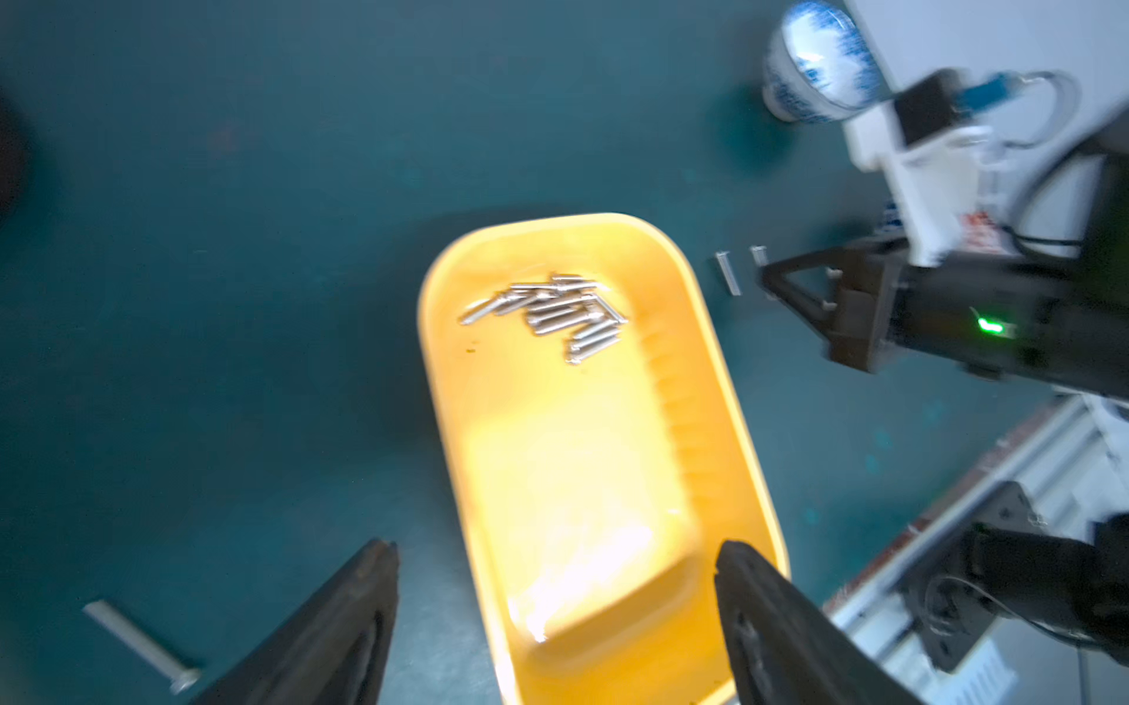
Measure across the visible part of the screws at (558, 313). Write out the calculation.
Actual span ≈ 8.8 cm
Edges: (500, 292), (618, 336)
Span in the image = √((618 - 500)² + (336 - 292)²) = 126 px
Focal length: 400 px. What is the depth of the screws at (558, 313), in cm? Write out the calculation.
Distance from the camera = focal length × actual span / span in the image = 400 × 8.8 / 126 = 27.9 cm
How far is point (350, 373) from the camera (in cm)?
22.7
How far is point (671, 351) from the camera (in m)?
0.265
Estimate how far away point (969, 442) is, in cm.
38.5
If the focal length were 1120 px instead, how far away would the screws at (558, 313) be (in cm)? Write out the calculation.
Distance from the camera = focal length × actual span / span in the image = 1120 × 8.8 / 126 = 78.2 cm
